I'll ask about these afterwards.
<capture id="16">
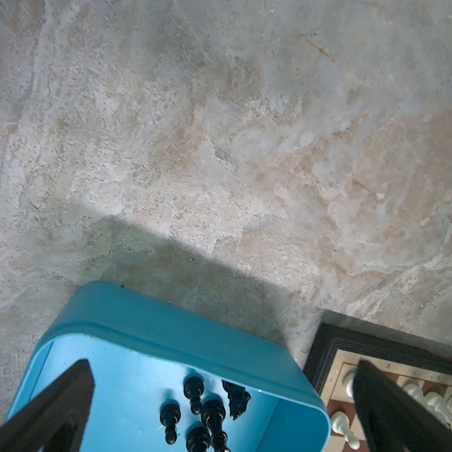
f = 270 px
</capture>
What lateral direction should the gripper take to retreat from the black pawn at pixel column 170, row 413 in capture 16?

Right

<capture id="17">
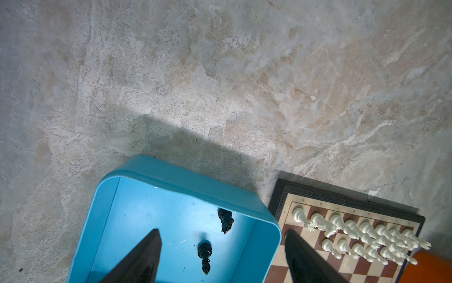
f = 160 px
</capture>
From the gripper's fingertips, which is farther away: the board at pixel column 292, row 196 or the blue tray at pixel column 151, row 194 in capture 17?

The board

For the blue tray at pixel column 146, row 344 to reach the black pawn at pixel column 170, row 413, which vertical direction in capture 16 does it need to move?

Down

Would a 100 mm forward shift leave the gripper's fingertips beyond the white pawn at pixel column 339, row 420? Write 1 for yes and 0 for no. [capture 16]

1

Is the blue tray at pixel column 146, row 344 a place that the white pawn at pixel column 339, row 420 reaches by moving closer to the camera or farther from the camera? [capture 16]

Closer

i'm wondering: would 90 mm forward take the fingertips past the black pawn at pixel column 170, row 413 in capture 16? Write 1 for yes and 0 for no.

1

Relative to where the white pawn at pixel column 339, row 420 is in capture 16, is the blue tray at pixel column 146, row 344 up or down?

Up

